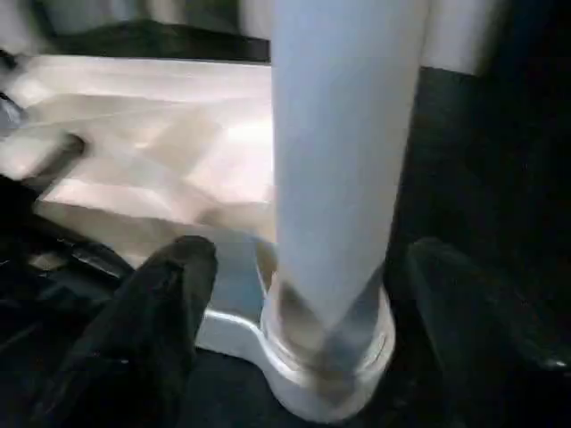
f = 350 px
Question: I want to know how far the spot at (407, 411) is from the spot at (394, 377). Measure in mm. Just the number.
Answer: 14

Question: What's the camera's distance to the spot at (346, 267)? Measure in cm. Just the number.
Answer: 9.4

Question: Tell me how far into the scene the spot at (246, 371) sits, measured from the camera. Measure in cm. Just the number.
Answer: 16.8

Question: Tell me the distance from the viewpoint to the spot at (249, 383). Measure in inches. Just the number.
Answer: 6.4

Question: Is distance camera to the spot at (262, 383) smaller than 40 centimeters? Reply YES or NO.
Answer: YES.

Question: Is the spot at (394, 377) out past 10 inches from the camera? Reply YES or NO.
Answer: NO.

